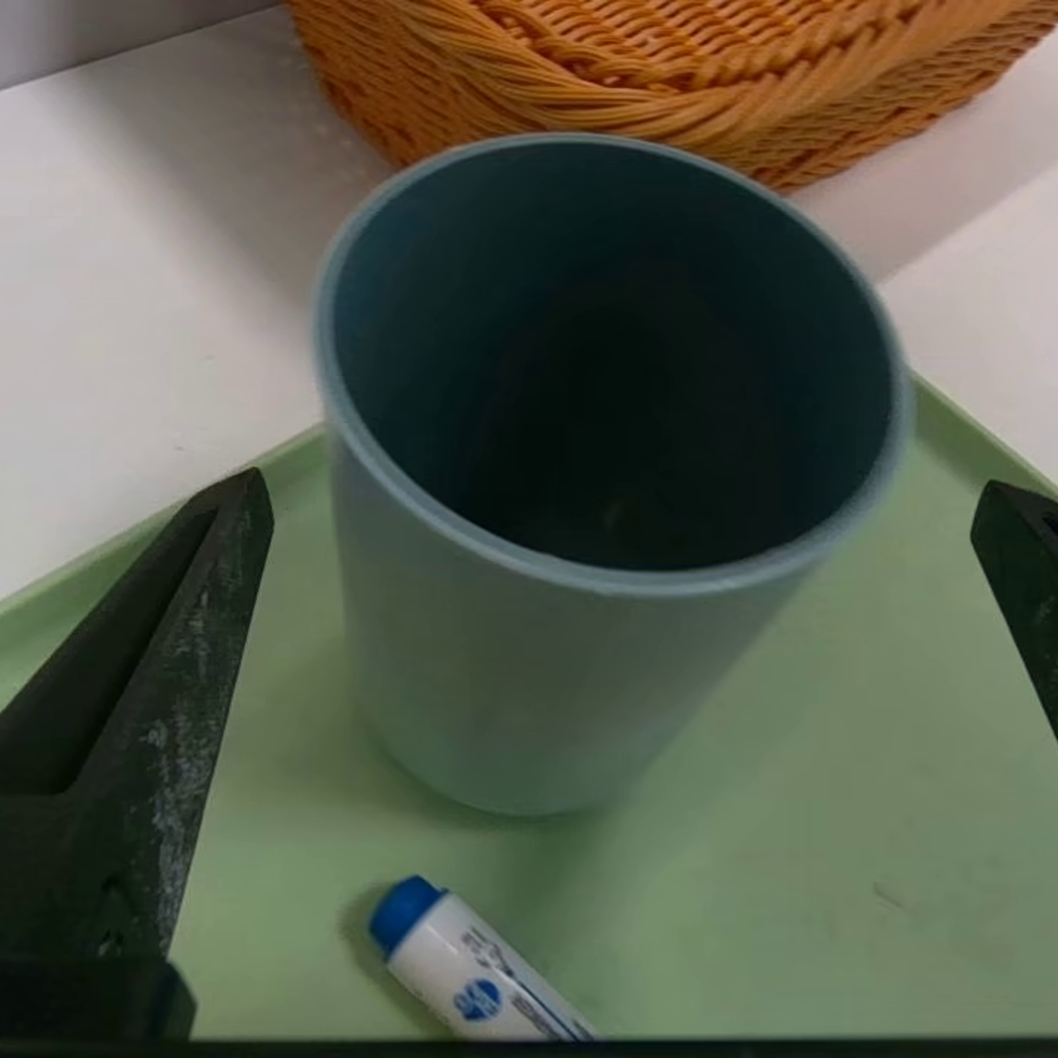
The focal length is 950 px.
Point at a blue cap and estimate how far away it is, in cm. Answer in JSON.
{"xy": [412, 894], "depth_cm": 16.4}
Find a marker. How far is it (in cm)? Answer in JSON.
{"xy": [451, 960], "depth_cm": 15.7}
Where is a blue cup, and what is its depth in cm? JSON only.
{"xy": [614, 376], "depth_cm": 16.4}
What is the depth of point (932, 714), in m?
0.21
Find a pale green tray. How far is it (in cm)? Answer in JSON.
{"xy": [844, 879], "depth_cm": 18.9}
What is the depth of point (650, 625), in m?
0.10
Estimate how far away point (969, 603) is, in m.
0.23
